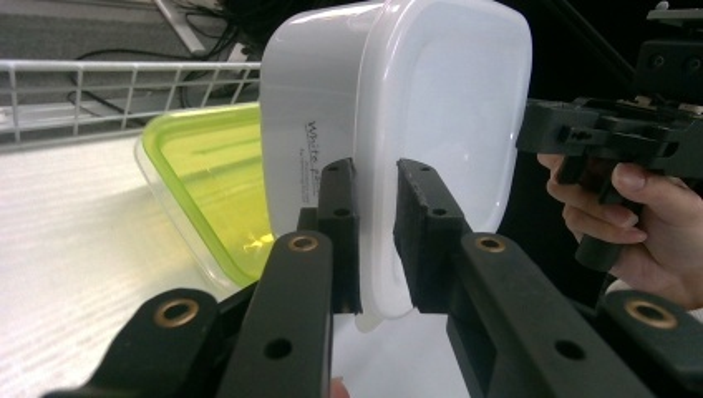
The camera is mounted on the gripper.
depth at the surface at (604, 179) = 22.2 centimeters.
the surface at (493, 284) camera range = 6.2 centimeters.
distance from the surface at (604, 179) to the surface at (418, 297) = 20.0 centimeters.
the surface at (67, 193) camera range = 19.7 centimeters.
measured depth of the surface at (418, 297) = 8.5 centimeters.
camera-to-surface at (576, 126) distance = 17.9 centimeters.
